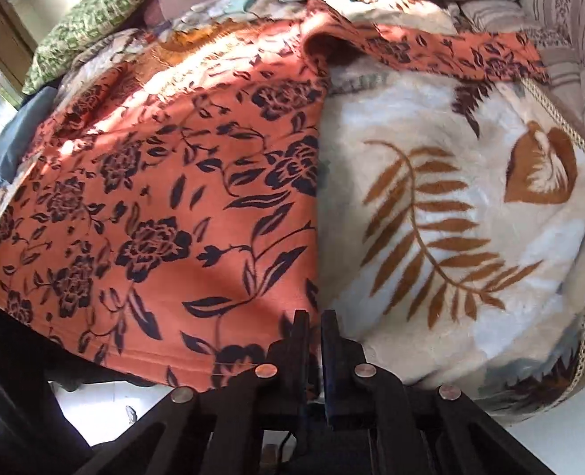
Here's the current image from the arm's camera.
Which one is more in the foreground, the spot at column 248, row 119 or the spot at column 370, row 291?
spot at column 370, row 291
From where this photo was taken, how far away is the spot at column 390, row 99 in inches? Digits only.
9.7
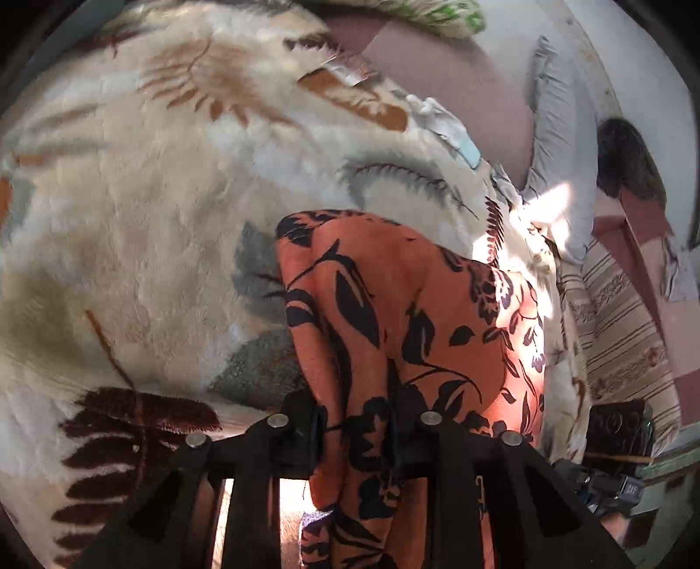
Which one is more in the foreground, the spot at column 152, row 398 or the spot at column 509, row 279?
spot at column 152, row 398
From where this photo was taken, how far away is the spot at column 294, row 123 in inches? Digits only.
7.0
